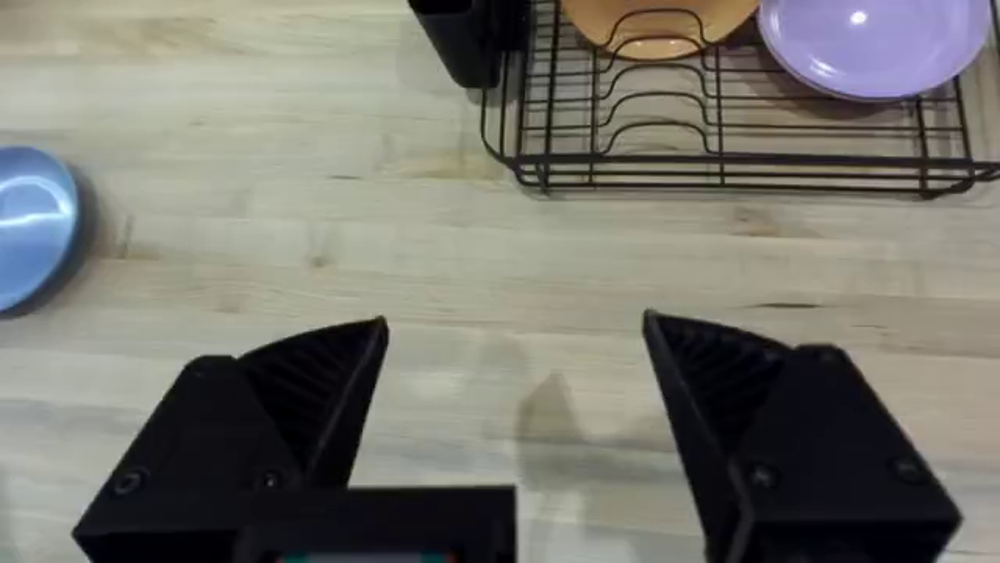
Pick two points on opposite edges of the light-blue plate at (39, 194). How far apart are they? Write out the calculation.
Actual span ~ 14.0 cm
Edges: (39, 150), (39, 288)
Apparent span = 288 - 150 = 138 px
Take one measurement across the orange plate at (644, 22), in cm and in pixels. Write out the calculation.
Actual span ~ 13.6 cm
Edges: (578, 29), (735, 29)
Apparent span = 735 - 578 = 157 px
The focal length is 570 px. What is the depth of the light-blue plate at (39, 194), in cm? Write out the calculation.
Distance from the camera = focal length * actual span / apparent span = 570 * 14.0 / 138 = 57.8 cm
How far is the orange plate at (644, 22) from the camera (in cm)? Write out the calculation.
Distance from the camera = focal length * actual span / apparent span = 570 * 13.6 / 157 = 49.4 cm
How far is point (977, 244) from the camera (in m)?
0.459
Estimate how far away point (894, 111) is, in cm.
49.5
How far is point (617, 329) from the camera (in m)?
0.478
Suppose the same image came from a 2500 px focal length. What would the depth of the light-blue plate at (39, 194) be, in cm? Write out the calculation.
Distance from the camera = focal length * actual span / apparent span = 2500 * 14.0 / 138 = 253.6 cm
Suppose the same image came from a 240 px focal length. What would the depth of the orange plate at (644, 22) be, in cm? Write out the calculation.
Distance from the camera = focal length * actual span / apparent span = 240 * 13.6 / 157 = 20.8 cm
